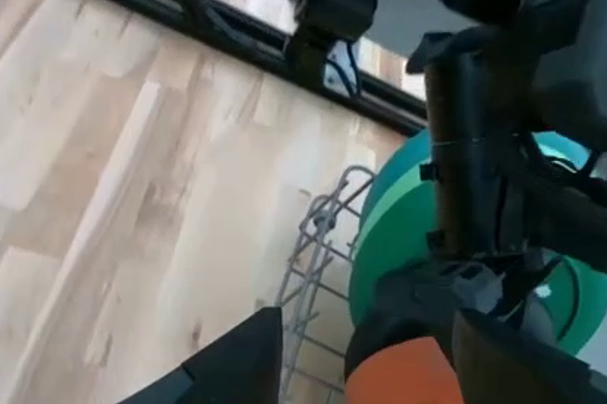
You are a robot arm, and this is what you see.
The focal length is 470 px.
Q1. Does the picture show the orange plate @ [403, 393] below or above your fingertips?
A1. Below

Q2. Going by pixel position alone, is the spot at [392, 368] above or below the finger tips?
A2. Below

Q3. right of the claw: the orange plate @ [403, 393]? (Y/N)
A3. Y

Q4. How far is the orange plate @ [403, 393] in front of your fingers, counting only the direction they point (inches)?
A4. Approximately 7.6 inches

